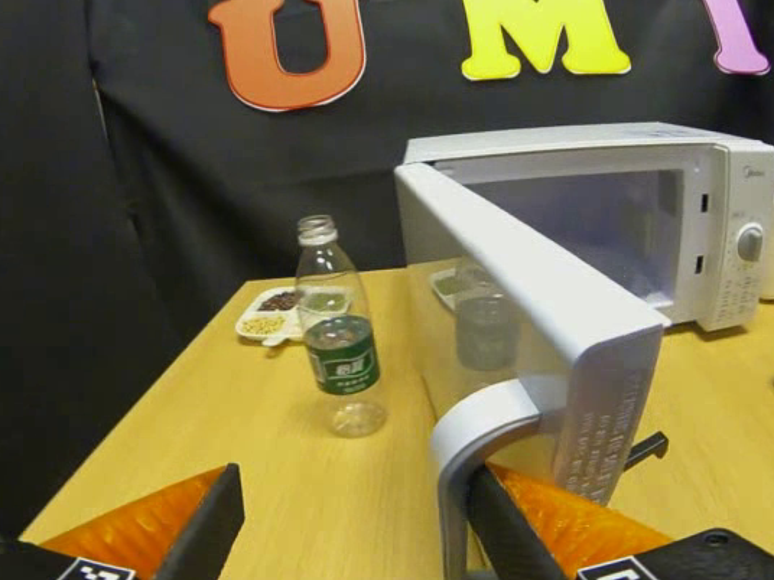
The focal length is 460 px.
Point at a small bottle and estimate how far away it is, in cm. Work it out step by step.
Location: (334, 303)
Edges: (302, 332), (370, 319)
Size in the image = √((370 − 302)² + (332 − 319)²) = 69 px
Physical size ≈ 5.5 cm
Depth = focal length × physical size ÷ size in the image = 460 × 5.5 ÷ 69 = 36.7 cm
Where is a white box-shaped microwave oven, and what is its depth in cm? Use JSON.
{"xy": [641, 191], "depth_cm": 46.5}
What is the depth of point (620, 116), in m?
0.73
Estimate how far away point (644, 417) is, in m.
0.33
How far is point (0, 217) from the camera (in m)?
0.57
